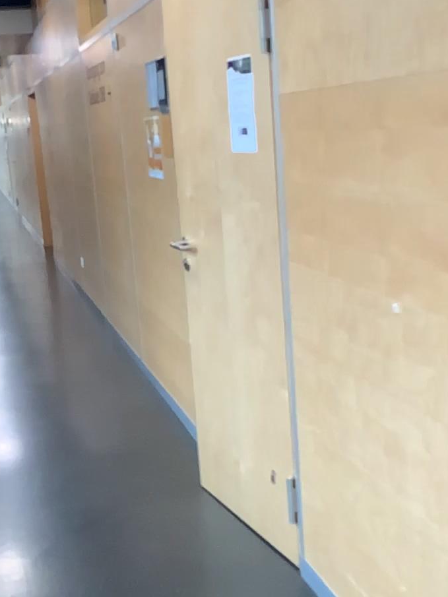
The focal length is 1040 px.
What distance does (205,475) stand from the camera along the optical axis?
4.28 m

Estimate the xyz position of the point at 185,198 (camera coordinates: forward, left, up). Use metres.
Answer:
(3.97, 0.14, 0.38)

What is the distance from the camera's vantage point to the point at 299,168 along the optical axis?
10.00 feet

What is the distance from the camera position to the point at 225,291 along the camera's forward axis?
3880mm

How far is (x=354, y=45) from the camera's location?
2540 millimetres

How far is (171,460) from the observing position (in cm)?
472

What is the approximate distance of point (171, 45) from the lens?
12.6 feet

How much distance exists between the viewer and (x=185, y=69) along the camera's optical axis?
379cm

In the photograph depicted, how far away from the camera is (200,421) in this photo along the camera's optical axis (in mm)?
4253

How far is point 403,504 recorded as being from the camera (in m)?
2.53

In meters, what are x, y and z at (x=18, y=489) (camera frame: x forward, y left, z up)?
(4.41, 0.88, -0.82)
